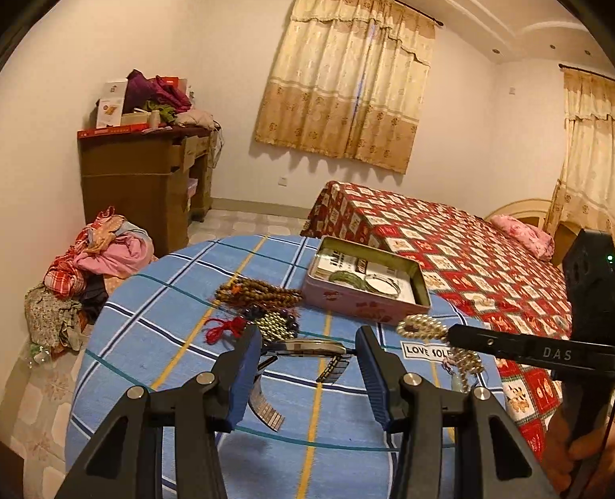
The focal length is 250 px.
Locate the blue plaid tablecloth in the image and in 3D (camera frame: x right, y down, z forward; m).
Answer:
(153, 312), at (-0.197, 0.077, 0.261)

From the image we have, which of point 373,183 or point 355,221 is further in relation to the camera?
point 373,183

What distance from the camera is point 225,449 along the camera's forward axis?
14.4 cm

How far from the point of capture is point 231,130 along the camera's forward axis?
1946mm

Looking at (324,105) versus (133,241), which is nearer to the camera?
(133,241)

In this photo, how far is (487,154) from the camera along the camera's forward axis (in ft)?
6.995

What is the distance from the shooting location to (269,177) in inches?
87.74

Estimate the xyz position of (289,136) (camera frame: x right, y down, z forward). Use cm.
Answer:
(-15.5, -100.8, 201.0)

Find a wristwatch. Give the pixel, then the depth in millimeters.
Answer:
(310,346), 111 millimeters

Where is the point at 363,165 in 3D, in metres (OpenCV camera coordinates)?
(0.550, -0.840, 2.289)

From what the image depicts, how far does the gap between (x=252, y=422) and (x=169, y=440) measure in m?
0.080

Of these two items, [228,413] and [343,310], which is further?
[343,310]

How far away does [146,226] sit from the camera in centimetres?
106.7

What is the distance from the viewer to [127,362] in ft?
0.612

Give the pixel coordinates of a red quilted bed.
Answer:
(464, 248)

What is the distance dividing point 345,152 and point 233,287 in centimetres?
210.9

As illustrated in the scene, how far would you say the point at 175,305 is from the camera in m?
0.287

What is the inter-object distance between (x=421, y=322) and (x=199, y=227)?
1951 millimetres

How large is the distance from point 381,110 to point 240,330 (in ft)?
7.678

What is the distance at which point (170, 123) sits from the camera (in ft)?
3.862
